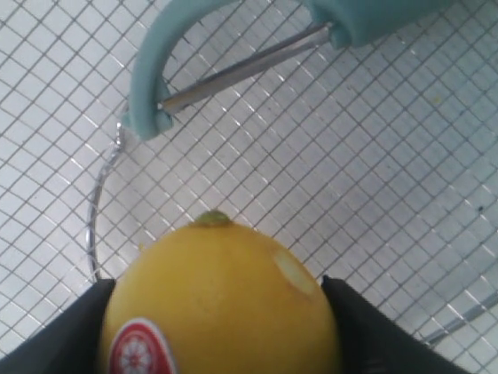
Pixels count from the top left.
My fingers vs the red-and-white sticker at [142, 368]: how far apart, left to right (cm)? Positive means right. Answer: -1.6
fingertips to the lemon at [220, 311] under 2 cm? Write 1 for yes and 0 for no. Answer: 0
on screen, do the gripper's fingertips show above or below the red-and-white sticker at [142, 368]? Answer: above
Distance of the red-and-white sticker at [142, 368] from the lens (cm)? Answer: 8.8
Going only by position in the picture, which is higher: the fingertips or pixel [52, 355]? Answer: the fingertips
